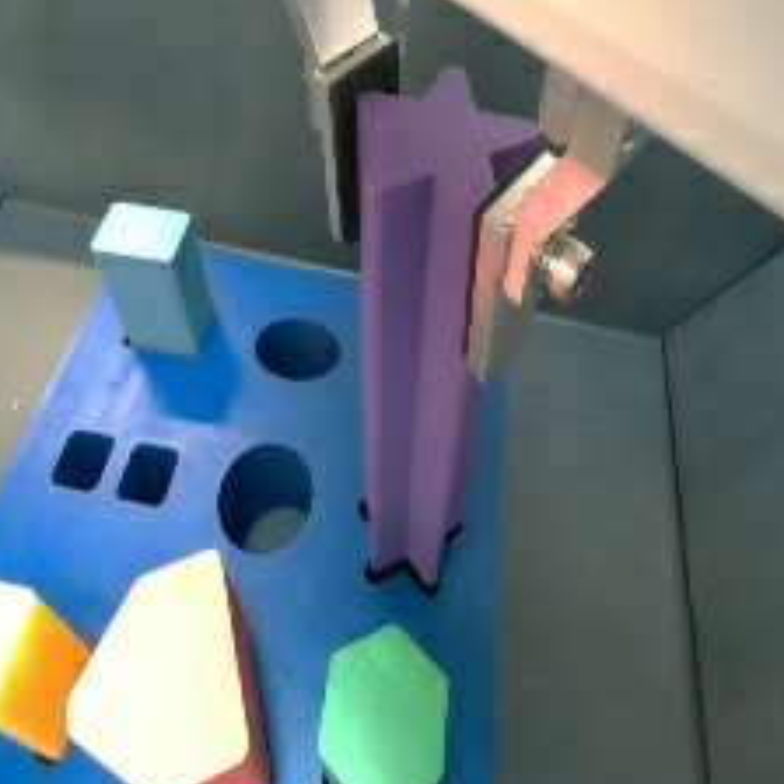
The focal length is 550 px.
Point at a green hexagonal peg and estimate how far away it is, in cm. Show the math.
Pixel: (383, 722)
Edge pixels: (320, 726), (446, 726)
Size in the image = 446 - 320 = 126 px
Real size ≈ 3.7 cm
Depth = focal length × real size / size in the image = 550 × 3.7 / 126 = 16.2 cm
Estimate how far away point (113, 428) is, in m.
0.262
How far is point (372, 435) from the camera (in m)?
0.172
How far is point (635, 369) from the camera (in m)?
0.355
